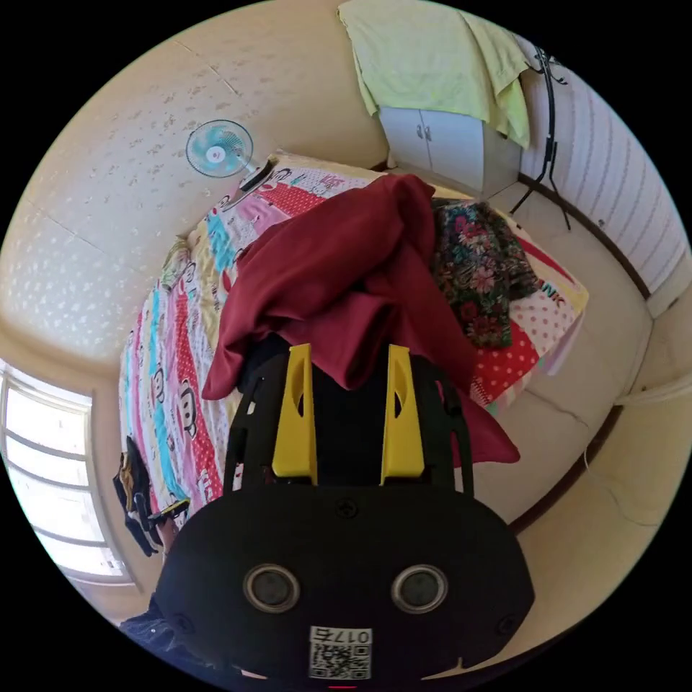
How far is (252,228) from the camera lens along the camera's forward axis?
2.284 feet

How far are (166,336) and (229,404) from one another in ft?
2.46

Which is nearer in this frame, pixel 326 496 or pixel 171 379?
pixel 326 496

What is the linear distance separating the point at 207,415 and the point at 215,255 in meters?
0.75

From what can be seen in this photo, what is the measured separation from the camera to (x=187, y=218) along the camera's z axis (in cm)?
102.0

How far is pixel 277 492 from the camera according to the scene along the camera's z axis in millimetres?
47

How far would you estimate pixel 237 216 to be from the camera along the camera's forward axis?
822 millimetres

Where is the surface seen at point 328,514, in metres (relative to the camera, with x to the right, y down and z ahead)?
(-0.005, 0.042, 0.043)

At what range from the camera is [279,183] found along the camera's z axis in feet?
2.46

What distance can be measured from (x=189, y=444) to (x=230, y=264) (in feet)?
2.25

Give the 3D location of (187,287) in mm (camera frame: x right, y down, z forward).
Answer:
(-842, -340, 841)

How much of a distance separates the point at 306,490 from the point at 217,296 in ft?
2.65

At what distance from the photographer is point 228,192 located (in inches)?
41.20

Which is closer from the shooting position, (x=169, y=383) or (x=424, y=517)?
(x=424, y=517)

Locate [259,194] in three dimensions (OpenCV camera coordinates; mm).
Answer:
(-448, -802, 789)

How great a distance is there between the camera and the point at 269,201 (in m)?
0.71

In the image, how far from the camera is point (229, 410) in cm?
47.9

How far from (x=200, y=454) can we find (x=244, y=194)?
4.376 feet

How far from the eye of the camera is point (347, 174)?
0.59 metres

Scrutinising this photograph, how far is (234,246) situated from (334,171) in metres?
0.52

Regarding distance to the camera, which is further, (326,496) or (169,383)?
(169,383)
